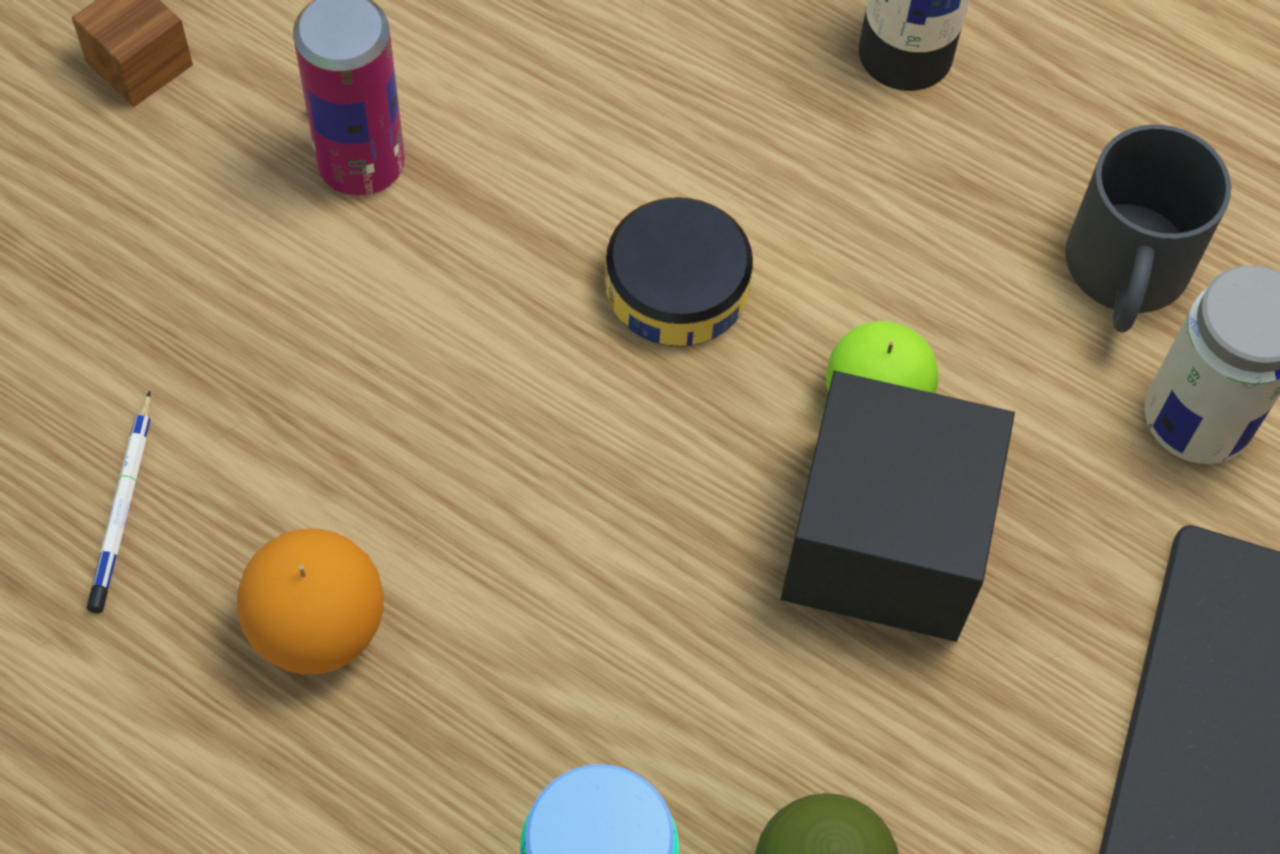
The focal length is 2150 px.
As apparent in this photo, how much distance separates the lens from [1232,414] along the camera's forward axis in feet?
3.809

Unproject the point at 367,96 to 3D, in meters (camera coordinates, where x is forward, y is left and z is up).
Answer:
(1.196, 0.152, 0.184)

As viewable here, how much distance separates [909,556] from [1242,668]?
20.5 centimetres

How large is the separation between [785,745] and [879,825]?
94 mm

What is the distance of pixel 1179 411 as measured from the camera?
1183 millimetres

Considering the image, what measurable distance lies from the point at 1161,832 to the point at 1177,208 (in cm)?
38.1

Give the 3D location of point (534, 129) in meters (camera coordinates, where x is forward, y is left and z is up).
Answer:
(1.311, 0.064, 0.182)

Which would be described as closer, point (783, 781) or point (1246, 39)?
point (783, 781)

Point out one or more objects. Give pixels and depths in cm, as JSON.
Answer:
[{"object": "mug", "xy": [1154, 198], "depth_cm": 128.3}, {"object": "block", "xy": [133, 45], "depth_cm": 127.4}]

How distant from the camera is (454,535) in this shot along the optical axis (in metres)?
1.188

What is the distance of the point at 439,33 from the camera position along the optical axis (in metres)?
1.342

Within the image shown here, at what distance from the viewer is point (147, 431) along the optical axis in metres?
1.206

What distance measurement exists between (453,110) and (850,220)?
25.2cm

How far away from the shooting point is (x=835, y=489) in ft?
3.652

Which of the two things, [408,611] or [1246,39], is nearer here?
[408,611]

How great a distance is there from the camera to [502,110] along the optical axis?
1.317m

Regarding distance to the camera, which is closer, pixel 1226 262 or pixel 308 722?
pixel 308 722

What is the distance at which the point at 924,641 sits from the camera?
1.168m
